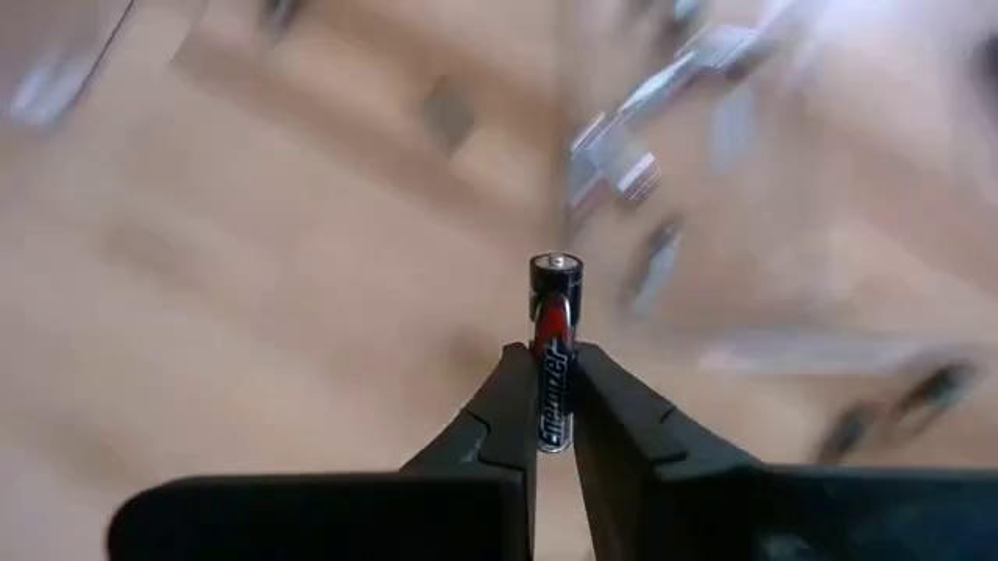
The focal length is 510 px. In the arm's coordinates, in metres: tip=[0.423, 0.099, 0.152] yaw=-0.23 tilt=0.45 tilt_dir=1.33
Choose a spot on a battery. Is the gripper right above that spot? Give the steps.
Battery: at (554, 346)
Spot straight below the gripper: (522, 346)
Gap right in the image ≈ -0.001 m
Gap up in the image ≈ 0.005 m
Image right, in the arm's axes = (cos(yaw), sin(yaw)) = (cos(-0.23), sin(-0.23)) = (0.974, -0.228)
Image up, in the arm's axes = (-sin(yaw), cos(yaw)) = (0.228, 0.974)
Move = gap right × image right + gap up × image up = -0.001 × (0.974, -0.228) + 0.005 × (0.228, 0.974) = (0.000, 0.005) m
New position = tip + move = (0.423, 0.099) + (0.000, 0.005) = (0.423, 0.104) m
Length of the move = √(0.000² + 0.005²) = 0.005 m
Lined up (within 0.02 m)? 0.005 < 0.02, so yes
